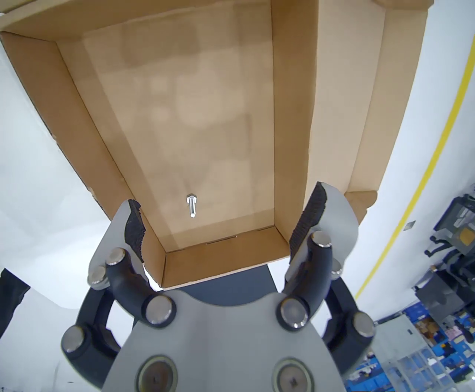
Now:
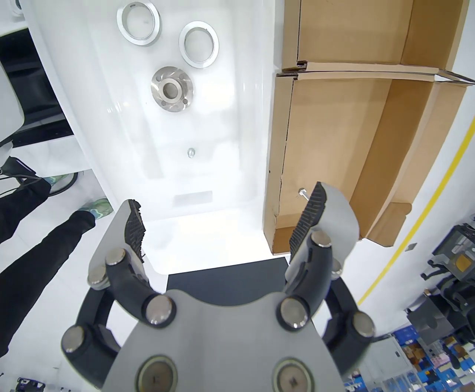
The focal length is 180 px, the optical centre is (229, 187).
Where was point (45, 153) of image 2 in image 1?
out of view
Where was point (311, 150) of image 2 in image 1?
[175, 140]
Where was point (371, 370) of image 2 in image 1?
[385, 350]
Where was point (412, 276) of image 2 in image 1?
[415, 254]
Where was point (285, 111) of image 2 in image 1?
[34, 85]
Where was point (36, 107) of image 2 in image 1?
out of view
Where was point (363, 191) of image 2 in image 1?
[282, 188]
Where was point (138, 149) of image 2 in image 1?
out of view
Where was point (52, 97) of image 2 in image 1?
out of view
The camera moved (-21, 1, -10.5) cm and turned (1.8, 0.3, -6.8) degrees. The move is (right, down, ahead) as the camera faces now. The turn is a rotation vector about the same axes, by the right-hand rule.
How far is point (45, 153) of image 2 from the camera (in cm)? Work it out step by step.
Same point in image 1: out of view, so can't triangulate
Depth by eye ≈ 60.4 cm
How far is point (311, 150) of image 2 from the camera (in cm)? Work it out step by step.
Same point in image 1: (175, 140)
Lens distortion: small
With the camera's turn undone = (175, 140) rotated by (-1.8, -0.3, 6.8) degrees = (180, 140)
Parallax in x = 180 − 311 = -131 px
Pixels from centre = 180 − 229 = -49 px
Depth = (focal length × move right − pixels from centre × move ahead) / parallax = (180 × (-21) − (-49) × (-10.5)) / (-131) = (-3780 − 514.5) / (-131) = -4294.5 / (-131) = 32.8 cm
